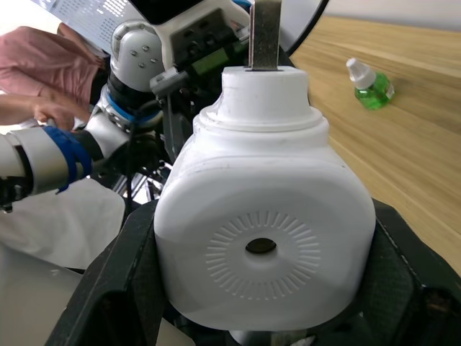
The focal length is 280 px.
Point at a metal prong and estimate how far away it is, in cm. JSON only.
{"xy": [266, 11], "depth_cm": 6.7}
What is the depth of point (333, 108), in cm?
45.0
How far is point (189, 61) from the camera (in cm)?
15.1
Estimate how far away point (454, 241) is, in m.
0.253
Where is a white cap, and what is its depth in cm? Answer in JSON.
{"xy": [362, 75], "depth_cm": 34.8}
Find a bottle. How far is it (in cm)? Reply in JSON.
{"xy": [375, 90], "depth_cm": 36.4}
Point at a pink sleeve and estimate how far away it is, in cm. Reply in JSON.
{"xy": [10, 78], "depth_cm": 106.3}
